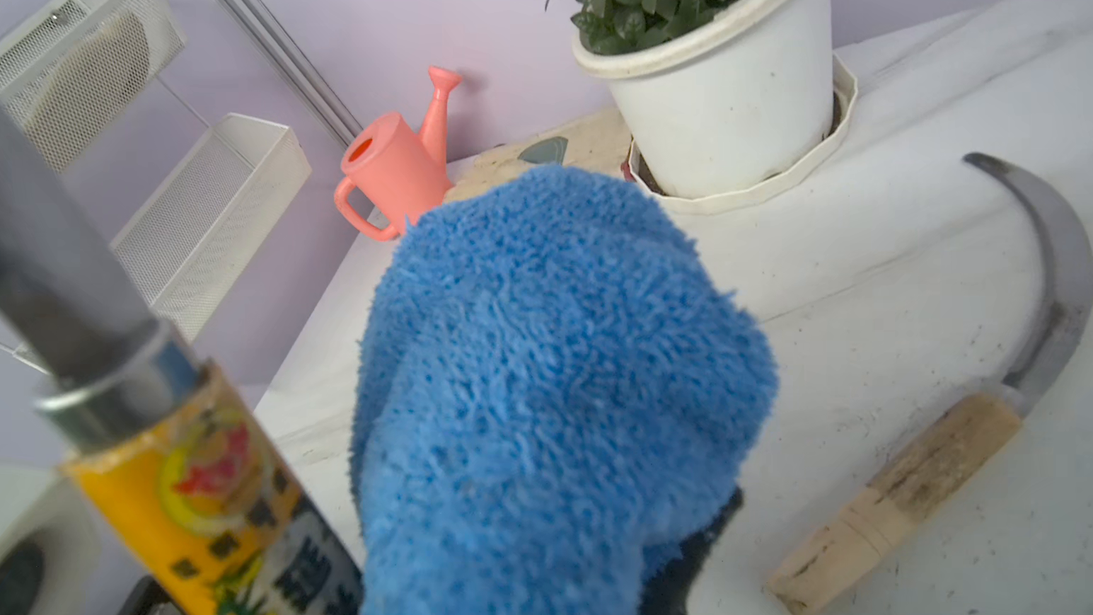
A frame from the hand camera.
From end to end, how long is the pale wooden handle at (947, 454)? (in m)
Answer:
0.126 m
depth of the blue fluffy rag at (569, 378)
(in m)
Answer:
0.059 m
